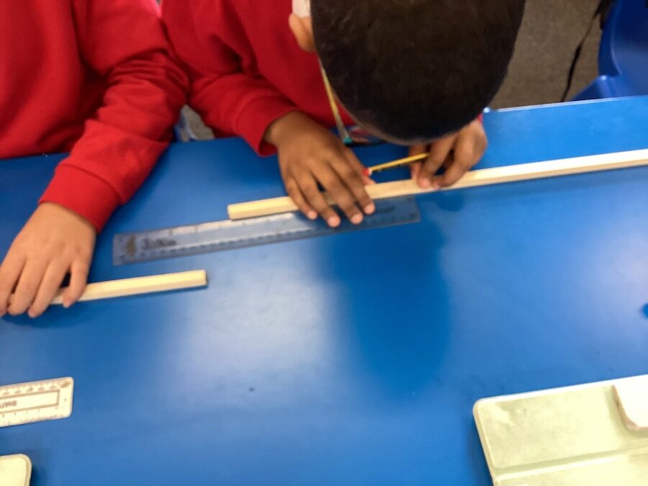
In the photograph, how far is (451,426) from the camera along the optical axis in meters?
0.45

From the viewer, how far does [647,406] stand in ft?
1.43

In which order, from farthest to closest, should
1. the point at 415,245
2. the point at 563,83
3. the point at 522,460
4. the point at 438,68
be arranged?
the point at 563,83 → the point at 415,245 → the point at 522,460 → the point at 438,68

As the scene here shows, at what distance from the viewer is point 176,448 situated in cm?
45

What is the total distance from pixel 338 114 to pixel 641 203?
0.35 m

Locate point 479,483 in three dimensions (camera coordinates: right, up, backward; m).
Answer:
(0.13, -0.20, -0.43)

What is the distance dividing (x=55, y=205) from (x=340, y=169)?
12.1 inches

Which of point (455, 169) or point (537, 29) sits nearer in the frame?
point (455, 169)

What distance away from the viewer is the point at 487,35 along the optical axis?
0.32 meters

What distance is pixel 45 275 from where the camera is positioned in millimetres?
521

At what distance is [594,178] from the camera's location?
1.97ft

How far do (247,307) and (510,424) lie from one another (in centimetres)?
26

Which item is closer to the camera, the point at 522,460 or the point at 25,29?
the point at 522,460

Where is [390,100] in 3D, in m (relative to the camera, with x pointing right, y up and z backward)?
(0.04, 0.09, -0.34)

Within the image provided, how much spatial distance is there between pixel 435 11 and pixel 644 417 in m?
0.36

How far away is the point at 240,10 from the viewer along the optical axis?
1.95 ft

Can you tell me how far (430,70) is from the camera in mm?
323

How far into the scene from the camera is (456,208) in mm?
579

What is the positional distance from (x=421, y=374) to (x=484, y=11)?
305mm

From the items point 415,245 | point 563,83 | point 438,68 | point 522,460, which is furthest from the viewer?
point 563,83

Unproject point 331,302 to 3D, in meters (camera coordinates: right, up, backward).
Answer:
(0.01, -0.06, -0.52)

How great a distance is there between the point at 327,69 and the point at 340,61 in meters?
0.02

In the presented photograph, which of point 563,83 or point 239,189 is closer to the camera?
point 239,189
